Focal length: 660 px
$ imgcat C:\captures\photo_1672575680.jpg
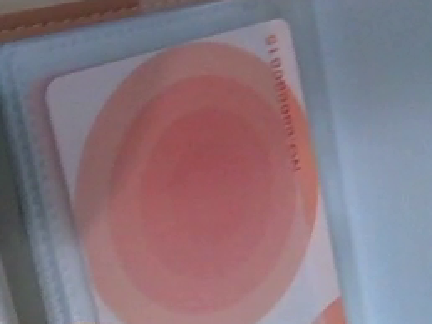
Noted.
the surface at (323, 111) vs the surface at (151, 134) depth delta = 3.0 cm
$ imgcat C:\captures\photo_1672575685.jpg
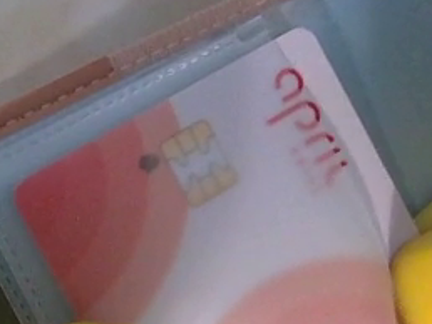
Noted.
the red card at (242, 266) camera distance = 10.5 cm
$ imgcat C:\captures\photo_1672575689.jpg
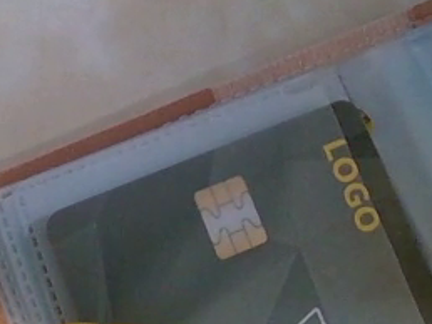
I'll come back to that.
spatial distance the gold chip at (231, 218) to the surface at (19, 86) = 4.0 cm
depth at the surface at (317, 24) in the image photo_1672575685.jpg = 12.4 cm
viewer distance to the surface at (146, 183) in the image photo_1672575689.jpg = 10.1 cm
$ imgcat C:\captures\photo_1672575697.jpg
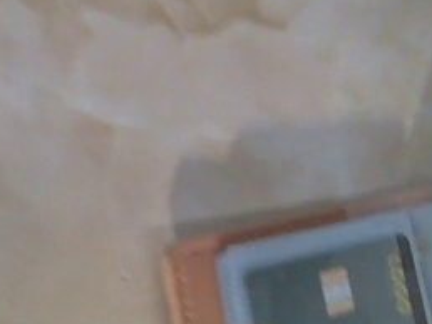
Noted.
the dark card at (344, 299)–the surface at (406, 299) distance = 2.0 cm
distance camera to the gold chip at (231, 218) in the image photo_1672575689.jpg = 10.4 cm
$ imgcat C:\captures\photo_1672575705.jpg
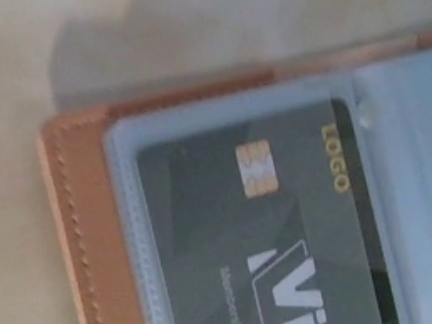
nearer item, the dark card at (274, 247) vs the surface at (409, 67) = the dark card at (274, 247)
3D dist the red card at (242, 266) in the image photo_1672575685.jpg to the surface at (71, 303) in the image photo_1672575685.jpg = 2.7 cm
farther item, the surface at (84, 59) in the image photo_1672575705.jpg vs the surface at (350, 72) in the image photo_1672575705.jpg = the surface at (350, 72) in the image photo_1672575705.jpg
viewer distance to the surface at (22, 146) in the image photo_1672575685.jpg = 9.4 cm
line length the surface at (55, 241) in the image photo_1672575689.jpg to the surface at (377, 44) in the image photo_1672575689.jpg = 7.0 cm
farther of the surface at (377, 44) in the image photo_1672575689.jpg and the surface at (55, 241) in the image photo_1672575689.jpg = the surface at (377, 44) in the image photo_1672575689.jpg
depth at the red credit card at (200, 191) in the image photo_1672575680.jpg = 11.8 cm
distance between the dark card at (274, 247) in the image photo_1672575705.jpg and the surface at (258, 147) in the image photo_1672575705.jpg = 2.2 cm
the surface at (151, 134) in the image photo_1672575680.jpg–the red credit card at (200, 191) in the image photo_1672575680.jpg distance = 1.4 cm
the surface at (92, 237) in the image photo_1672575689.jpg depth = 9.8 cm
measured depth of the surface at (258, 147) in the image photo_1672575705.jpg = 14.7 cm
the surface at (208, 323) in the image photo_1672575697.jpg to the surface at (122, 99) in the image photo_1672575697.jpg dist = 6.1 cm
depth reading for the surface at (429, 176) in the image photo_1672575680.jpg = 16.9 cm
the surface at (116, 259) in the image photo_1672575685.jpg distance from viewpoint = 9.7 cm
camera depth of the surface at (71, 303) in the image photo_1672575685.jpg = 9.4 cm
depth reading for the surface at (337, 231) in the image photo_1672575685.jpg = 11.2 cm
